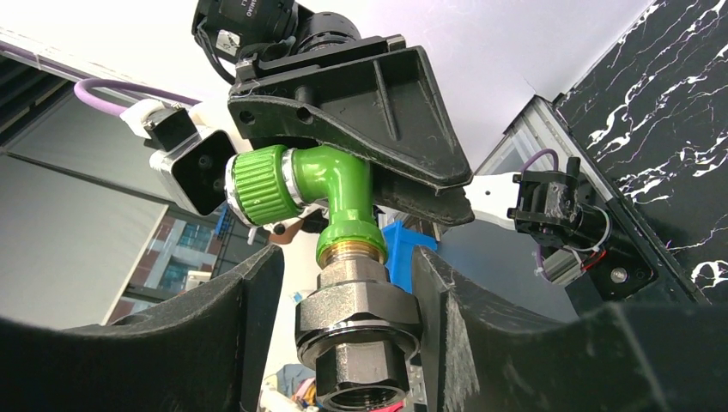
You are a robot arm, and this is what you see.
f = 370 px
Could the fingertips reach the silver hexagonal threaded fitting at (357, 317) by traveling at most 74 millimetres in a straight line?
yep

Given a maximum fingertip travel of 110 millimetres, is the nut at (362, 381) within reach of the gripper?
yep

